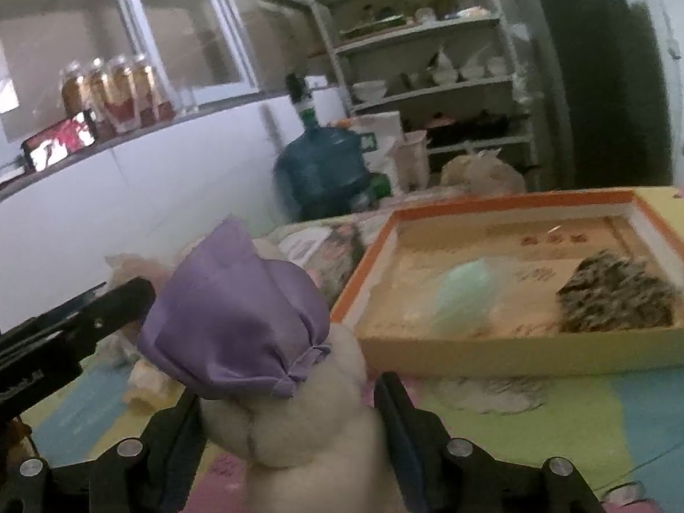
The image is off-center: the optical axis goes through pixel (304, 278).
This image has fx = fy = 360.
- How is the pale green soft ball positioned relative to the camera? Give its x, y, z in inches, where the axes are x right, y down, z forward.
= (4.1, 0.2, 8.1)
